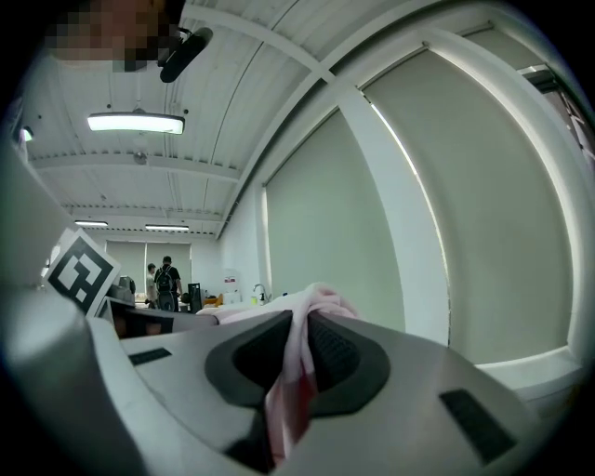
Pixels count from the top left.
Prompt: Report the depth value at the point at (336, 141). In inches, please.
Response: around 41.8 inches

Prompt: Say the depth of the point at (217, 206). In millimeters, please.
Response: around 3237 millimeters

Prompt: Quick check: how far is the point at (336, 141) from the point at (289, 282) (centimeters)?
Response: around 147.2 centimeters

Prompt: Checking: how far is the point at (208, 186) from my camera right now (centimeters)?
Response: around 238.8 centimeters

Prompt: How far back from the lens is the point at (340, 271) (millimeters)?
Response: around 1016 millimeters

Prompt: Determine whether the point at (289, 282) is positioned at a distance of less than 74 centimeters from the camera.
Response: no

